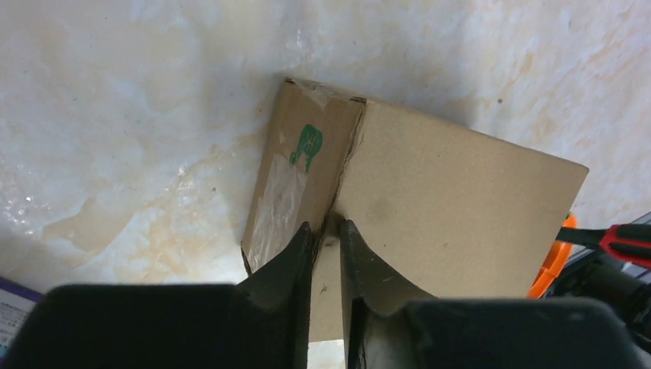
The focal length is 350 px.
Of point (x=556, y=141) and point (x=436, y=74), which has the smaller depth?
point (x=436, y=74)
Point (x=342, y=194) or point (x=427, y=95): which one is nearer the camera?
point (x=342, y=194)
Between point (x=282, y=225) and point (x=618, y=291), what's closest to the camera?
point (x=282, y=225)
